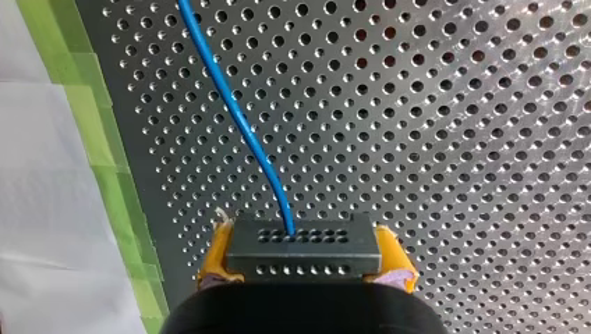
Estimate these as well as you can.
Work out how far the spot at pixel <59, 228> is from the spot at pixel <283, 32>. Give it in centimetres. 34.9
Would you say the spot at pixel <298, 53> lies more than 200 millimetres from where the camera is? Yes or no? yes
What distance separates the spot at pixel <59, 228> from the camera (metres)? 0.476
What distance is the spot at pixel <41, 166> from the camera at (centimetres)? 42.6
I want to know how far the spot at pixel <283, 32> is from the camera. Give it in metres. 0.308
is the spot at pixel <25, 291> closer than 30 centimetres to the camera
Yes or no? no
